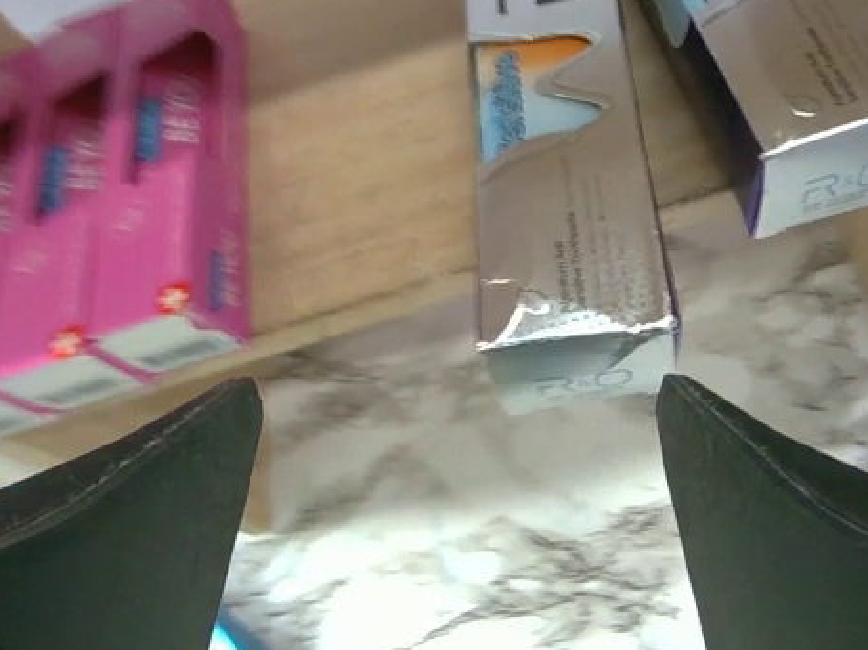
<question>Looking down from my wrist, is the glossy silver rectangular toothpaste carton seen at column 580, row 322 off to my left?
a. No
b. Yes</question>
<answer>a</answer>
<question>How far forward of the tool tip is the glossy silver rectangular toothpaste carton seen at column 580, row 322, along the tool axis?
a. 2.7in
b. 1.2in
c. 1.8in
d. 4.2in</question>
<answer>b</answer>
